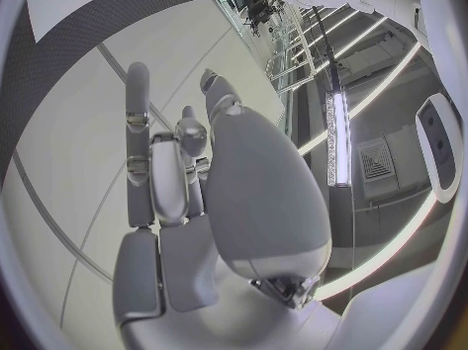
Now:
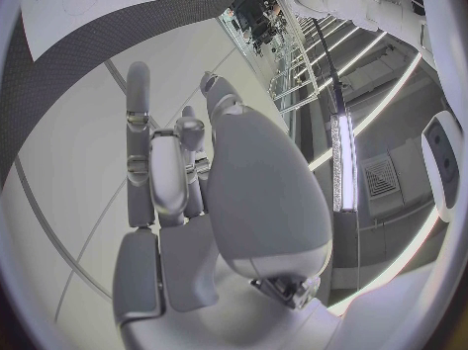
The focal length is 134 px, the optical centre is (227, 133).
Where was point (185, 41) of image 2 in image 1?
[180, 21]
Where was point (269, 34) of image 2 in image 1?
[266, 13]
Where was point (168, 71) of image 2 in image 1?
[164, 52]
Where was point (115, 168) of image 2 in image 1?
[113, 152]
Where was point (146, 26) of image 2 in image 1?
[142, 5]
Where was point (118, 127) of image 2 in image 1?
[115, 110]
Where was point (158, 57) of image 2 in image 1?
[153, 39]
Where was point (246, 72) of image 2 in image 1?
[243, 51]
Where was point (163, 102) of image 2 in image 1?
[159, 83]
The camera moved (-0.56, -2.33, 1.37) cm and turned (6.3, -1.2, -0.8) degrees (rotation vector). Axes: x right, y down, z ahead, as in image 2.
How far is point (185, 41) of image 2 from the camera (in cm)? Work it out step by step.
In image 1: (180, 21)
Lens distortion: too large to triangulate
Estimated depth ≈ 120.3 cm
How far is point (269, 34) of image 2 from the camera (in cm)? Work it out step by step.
In image 1: (266, 13)
Lens distortion: too large to triangulate
Estimated depth ≈ 183.7 cm
